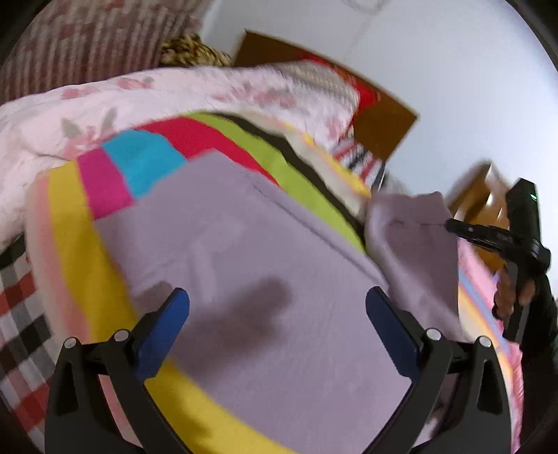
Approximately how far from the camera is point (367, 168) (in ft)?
3.53

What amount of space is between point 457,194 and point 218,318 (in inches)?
67.19

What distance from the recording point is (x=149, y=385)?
7.5 centimetres

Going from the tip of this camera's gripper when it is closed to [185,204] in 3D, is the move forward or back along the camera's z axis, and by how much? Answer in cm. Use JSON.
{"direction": "forward", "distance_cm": 2.3}

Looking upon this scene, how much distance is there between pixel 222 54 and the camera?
1269 millimetres

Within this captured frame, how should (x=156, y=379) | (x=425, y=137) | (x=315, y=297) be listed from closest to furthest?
(x=156, y=379), (x=315, y=297), (x=425, y=137)

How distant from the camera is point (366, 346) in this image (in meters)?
0.14

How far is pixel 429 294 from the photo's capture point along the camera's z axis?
203 mm

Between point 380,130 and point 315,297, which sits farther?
point 380,130

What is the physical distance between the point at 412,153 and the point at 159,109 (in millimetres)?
1468

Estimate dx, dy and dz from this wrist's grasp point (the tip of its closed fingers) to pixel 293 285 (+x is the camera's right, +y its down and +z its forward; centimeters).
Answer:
(1.1, 0.5, 2.1)

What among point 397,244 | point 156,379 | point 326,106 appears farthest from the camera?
point 326,106

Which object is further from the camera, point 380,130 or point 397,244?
point 380,130

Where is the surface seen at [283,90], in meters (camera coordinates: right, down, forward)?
(0.025, -0.715, 0.940)

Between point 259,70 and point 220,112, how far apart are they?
3.363ft

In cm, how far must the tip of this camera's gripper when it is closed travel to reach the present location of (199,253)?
5.6

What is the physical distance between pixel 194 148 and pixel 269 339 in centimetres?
18.2

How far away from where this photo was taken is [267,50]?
3.965 ft

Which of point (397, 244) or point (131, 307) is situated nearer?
point (131, 307)

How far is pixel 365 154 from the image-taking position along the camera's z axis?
4.052 feet

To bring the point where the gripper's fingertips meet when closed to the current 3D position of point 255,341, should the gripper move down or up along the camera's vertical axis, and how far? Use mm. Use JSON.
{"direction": "down", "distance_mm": 32}

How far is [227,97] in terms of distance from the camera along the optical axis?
0.80 meters

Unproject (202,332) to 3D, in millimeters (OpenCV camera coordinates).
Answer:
(-44, 59, 109)

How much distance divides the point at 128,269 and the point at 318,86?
115.8 cm

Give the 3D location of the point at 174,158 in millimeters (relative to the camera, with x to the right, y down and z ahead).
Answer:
(-97, -67, 177)

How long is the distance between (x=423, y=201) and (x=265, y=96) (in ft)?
3.10

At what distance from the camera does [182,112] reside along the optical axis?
0.38 metres
